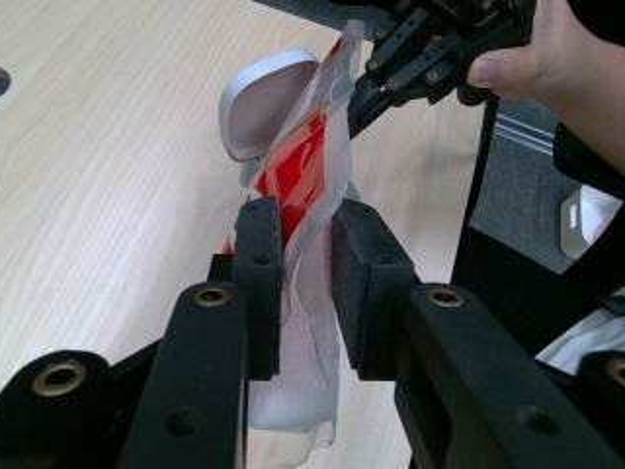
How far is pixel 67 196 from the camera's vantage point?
382mm

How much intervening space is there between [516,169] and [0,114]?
1.27 metres

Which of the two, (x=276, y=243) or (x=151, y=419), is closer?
(x=151, y=419)

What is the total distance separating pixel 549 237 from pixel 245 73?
3.882ft

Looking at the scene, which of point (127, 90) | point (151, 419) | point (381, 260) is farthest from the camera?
point (127, 90)

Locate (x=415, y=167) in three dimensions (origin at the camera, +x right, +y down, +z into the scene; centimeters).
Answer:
(10.8, -7.2, 46.1)

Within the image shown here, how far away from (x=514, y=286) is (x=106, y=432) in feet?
1.71

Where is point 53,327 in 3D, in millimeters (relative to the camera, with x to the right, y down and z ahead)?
(-214, 77, 333)

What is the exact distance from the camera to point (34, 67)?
0.44 m

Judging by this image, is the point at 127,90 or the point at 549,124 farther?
the point at 549,124

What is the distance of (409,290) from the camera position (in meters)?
0.09

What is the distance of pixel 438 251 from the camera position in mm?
423

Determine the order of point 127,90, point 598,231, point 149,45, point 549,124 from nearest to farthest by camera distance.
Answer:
point 127,90 → point 149,45 → point 598,231 → point 549,124

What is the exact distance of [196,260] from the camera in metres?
0.38

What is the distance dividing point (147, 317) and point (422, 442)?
0.32 metres

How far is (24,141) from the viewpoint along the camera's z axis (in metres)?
0.40

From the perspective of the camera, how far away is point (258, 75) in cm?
24.6

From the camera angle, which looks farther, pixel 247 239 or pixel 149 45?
pixel 149 45

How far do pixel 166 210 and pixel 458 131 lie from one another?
1.084 feet

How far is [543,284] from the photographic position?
51.4 cm

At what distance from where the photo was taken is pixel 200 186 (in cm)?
40.9

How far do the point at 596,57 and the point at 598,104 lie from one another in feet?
0.12

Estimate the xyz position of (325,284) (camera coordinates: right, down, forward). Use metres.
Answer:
(0.003, 0.013, 0.108)
